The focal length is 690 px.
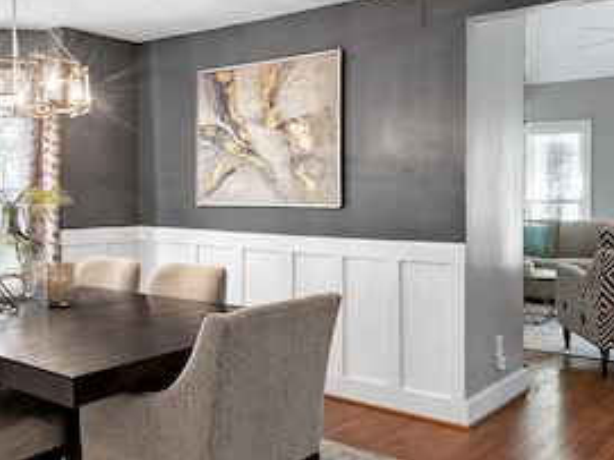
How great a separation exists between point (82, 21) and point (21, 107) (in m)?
1.95

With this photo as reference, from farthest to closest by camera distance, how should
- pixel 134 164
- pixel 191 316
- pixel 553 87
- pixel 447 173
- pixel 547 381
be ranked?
pixel 553 87 → pixel 134 164 → pixel 547 381 → pixel 447 173 → pixel 191 316

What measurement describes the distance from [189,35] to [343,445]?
314 centimetres

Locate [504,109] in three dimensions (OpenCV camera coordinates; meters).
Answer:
(1.20, -0.73, 4.16)

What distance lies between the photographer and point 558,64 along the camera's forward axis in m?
8.10

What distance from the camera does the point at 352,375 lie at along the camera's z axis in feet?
13.9

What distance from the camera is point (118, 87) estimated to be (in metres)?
5.36

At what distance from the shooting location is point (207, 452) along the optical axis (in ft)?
6.37

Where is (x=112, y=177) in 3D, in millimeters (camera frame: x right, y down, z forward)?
(-1495, -409, 5363)

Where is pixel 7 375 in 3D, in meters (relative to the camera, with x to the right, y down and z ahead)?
(-0.88, 0.42, 2.08)

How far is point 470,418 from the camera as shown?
3.76 m

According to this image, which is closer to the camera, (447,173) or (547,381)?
(447,173)

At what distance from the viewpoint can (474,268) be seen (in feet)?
12.5

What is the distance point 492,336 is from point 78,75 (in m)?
2.65

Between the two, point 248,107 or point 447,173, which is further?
point 248,107

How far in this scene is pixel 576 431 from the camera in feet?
11.9

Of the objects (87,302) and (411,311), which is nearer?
(87,302)

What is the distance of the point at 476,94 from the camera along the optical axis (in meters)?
3.82

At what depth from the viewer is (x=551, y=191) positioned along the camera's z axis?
8638 mm

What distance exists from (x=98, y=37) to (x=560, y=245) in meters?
5.09

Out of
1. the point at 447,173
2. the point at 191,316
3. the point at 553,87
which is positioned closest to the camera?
the point at 191,316

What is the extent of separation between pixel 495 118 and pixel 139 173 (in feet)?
9.38

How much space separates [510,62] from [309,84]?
49.9 inches
